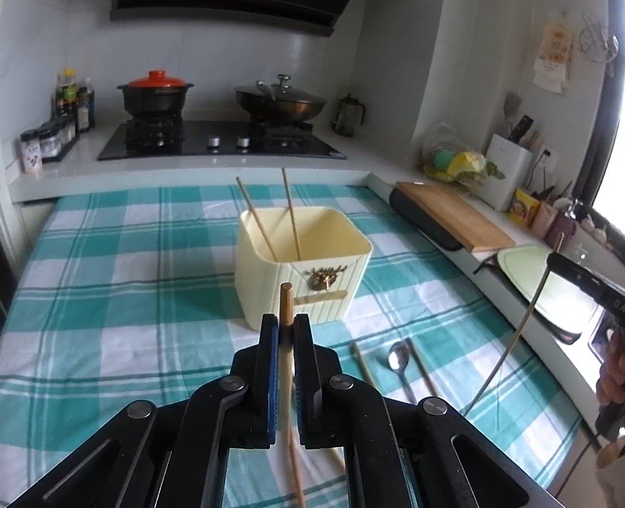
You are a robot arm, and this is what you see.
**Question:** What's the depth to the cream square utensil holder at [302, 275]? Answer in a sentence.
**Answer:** The cream square utensil holder at [302, 275] sits about 35.9 cm away.

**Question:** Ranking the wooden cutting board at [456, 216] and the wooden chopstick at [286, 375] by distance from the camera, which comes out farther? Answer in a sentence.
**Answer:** The wooden cutting board is the more distant one.

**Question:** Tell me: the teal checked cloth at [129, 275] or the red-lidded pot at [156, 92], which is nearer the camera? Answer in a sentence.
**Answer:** The teal checked cloth is nearer.

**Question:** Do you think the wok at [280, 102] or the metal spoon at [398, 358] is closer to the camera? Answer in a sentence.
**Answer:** That would be the metal spoon.

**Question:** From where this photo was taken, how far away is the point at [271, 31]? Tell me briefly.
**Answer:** Somewhere near 99.3 cm.

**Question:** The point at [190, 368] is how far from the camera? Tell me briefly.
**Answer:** 32.9 cm from the camera.

